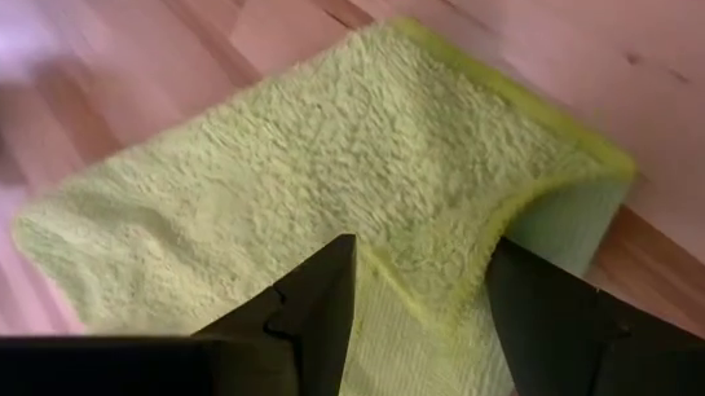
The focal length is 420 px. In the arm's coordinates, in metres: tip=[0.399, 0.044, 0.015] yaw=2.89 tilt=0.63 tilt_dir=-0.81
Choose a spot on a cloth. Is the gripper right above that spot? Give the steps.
Cloth: at (413, 291)
Where the gripper would land: (462, 243)
Offset right in the picture ≈ -0.012 m
Offset up in the picture ≈ -0.014 m
Picture right, in the arm's axes = (cos(yaw), sin(yaw)) = (cos(2.89), sin(2.89)) = (-0.969, 0.249)
Picture up, in the arm's axes = (-sin(yaw), cos(yaw)) = (-0.249, -0.969)
Move = offset right × picture right + offset up × picture up = -0.012 × (-0.969, 0.249) + (-0.014) × (-0.249, -0.969) = (0.015, 0.011) m
Goal = tip + move = (0.399, 0.044) + (0.015, 0.011) = (0.414, 0.055) m
Length of the move = √(0.015² + 0.011²) = 0.019 m
Lined up (within 0.02 m)? 0.019 < 0.02, so yes
